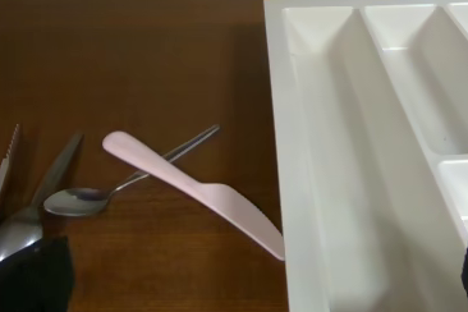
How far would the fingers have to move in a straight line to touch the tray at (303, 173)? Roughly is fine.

about 15 cm

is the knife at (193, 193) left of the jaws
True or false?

true

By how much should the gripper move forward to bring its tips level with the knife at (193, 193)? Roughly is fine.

about 17 cm

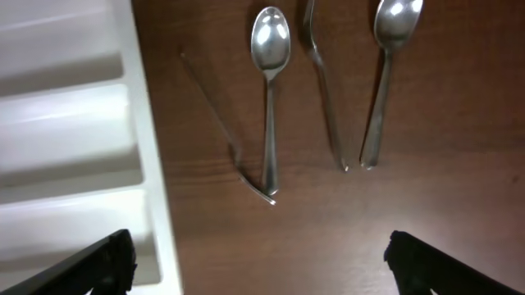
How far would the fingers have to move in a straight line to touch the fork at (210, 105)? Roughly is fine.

about 22 cm

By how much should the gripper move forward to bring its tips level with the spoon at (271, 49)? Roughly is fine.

about 22 cm

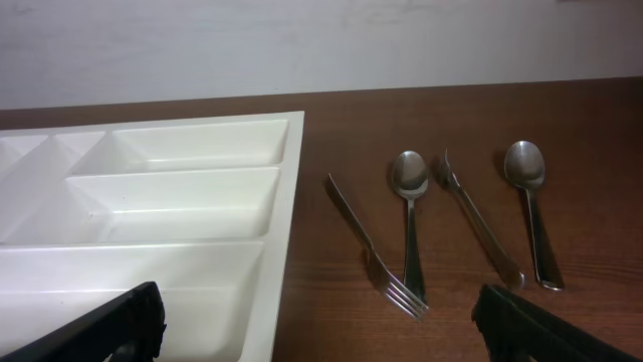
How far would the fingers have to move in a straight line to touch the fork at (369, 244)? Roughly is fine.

about 22 cm

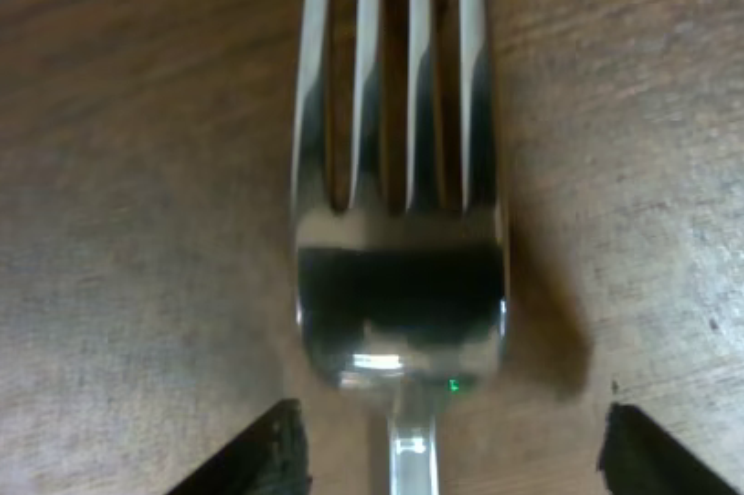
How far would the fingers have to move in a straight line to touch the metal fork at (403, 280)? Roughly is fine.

about 3 cm

